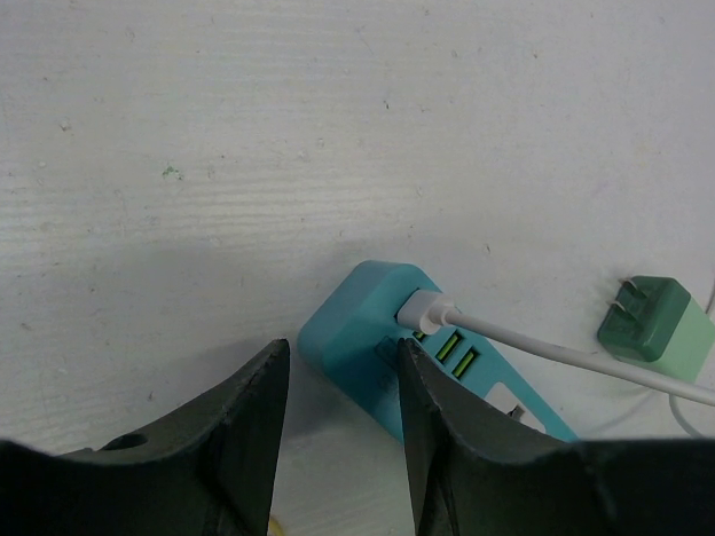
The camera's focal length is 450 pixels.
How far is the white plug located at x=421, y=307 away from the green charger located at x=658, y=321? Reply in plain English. The Euclidean distance from the white plug located at x=421, y=307 to the green charger located at x=658, y=321 measures 14 centimeters.
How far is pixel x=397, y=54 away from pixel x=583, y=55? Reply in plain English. The Euclidean distance from pixel x=397, y=54 to pixel x=583, y=55 measures 10 centimeters.
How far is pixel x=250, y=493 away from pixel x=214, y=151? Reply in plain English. The Euclidean distance from pixel x=250, y=493 to pixel x=214, y=151 measures 11 centimeters.
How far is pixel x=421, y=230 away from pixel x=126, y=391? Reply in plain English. The Euclidean distance from pixel x=421, y=230 to pixel x=126, y=391 measures 12 centimeters.
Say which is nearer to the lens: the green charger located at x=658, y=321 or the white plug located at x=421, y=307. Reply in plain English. Of the green charger located at x=658, y=321 and the white plug located at x=421, y=307, the one in front from the camera's view is the white plug.
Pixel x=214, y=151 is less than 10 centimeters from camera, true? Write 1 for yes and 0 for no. 0
